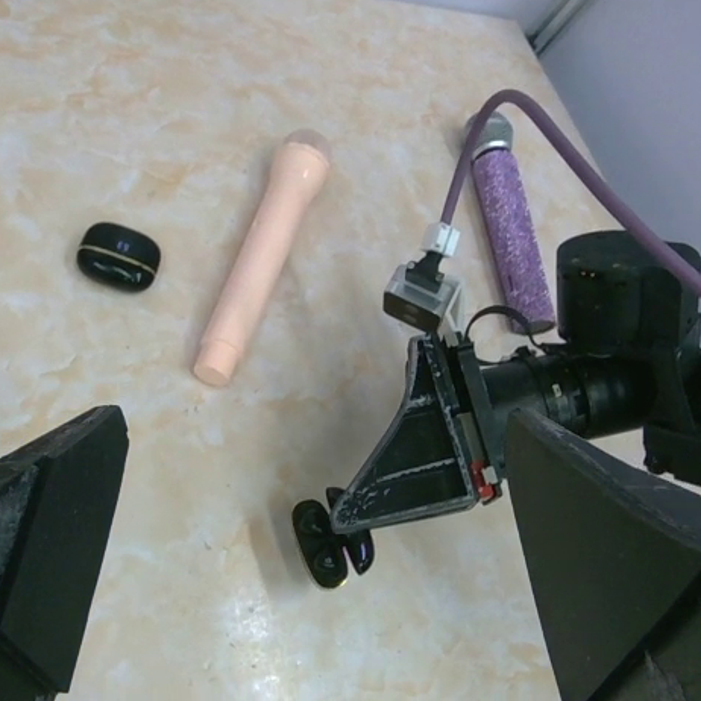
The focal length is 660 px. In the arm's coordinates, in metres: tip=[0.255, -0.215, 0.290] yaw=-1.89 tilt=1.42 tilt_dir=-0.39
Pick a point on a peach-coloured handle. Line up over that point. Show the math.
Peach-coloured handle: pixel (301, 160)
Spot straight below the gripper: (108, 602)
Error right in the image: about 0.091 m
Error up in the image: about 0.326 m
Image right, in the arm's axes = (cos(yaw), sin(yaw)) = (cos(-1.89), sin(-1.89)) = (-0.314, -0.949)
Image up, in the arm's axes = (-sin(yaw), cos(yaw)) = (0.949, -0.314)
Move = error right * image right + error up * image up = 0.091 * (-0.314, -0.949) + 0.326 * (0.949, -0.314) = (0.281, -0.189) m
New position = tip + move = (0.255, -0.215) + (0.281, -0.189) = (0.536, -0.404) m
Distance to move = sqrt(0.281^2 + (-0.189)^2) = 0.339 m
Lined up already (within 0.02 m)? 0.339 >= 0.02, so no
